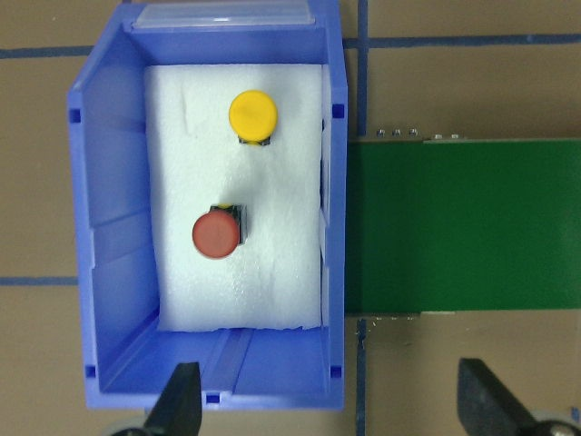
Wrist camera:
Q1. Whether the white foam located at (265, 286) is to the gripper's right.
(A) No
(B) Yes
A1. A

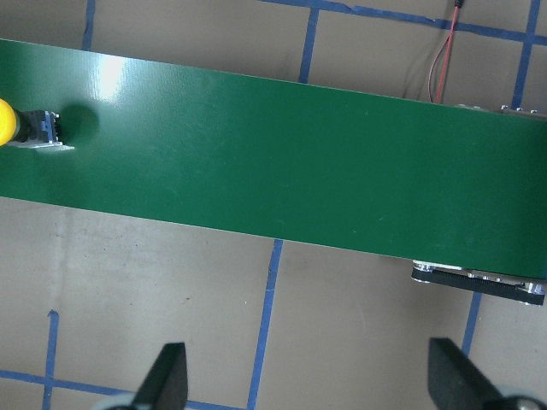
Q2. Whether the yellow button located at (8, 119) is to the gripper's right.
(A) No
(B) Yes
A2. A

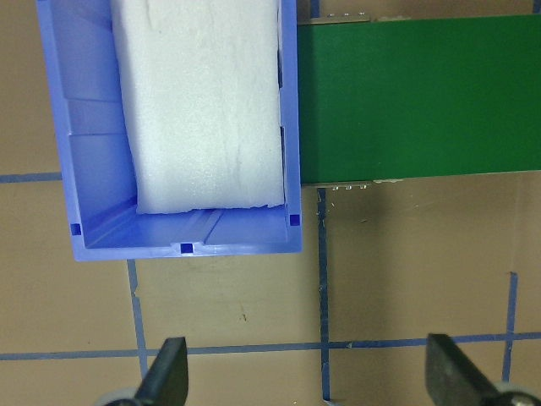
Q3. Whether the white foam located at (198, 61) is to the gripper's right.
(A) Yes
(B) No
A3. B

